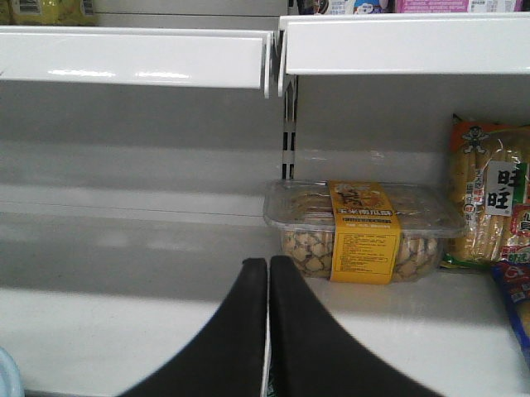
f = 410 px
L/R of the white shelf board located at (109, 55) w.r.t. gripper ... Left
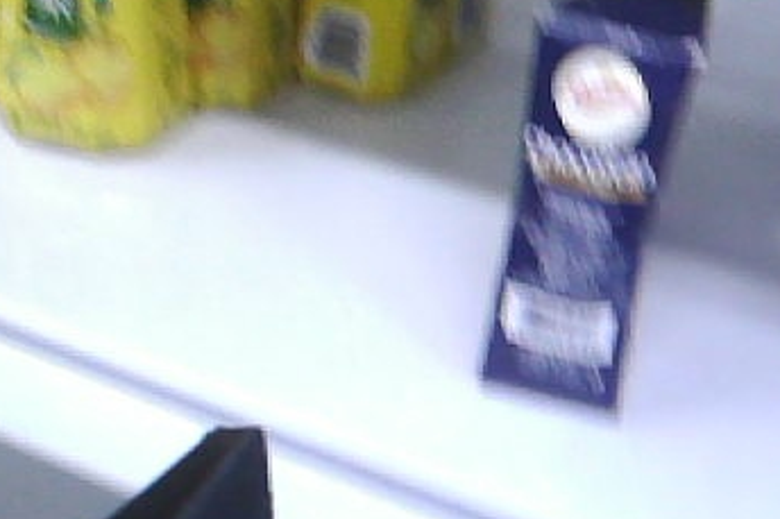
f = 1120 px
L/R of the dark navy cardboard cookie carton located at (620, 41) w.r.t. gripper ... Right
